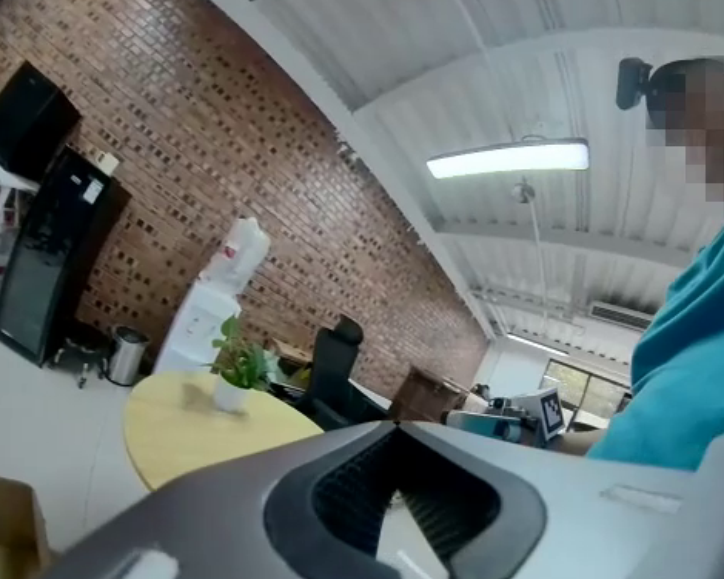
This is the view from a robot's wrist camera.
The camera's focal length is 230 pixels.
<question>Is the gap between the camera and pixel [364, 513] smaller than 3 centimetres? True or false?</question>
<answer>False</answer>
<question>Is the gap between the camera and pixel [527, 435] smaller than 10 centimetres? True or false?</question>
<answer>False</answer>
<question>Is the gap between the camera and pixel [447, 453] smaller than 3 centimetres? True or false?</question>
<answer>False</answer>
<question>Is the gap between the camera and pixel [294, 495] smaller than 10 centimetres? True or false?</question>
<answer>True</answer>
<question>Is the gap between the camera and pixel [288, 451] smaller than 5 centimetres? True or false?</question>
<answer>False</answer>
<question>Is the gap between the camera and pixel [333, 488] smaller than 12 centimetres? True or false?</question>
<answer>True</answer>
